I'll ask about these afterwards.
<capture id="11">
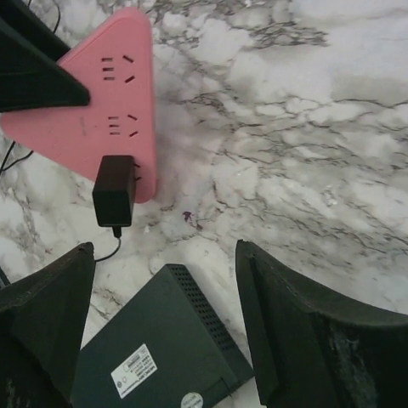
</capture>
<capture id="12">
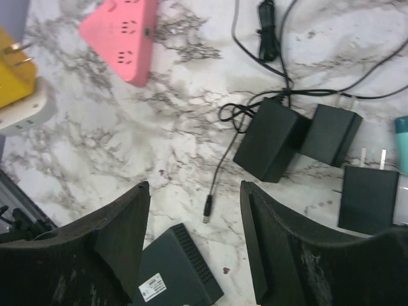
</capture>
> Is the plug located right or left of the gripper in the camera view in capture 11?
left
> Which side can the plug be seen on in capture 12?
right
